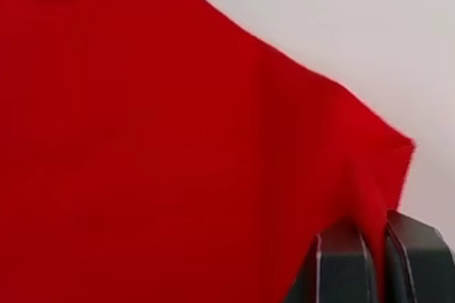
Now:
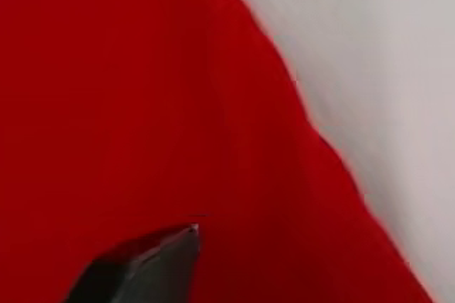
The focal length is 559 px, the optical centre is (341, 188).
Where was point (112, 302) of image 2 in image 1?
on the gripper
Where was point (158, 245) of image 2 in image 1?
on the gripper
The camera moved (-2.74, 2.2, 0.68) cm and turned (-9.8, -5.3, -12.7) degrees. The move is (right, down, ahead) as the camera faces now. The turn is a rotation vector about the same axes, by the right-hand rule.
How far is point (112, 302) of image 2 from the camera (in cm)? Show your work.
In image 1: it moves with the camera, so can't triangulate
Estimated depth ~ 6.5 cm
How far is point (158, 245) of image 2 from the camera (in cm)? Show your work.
In image 1: it moves with the camera, so can't triangulate
Estimated depth ~ 8.1 cm
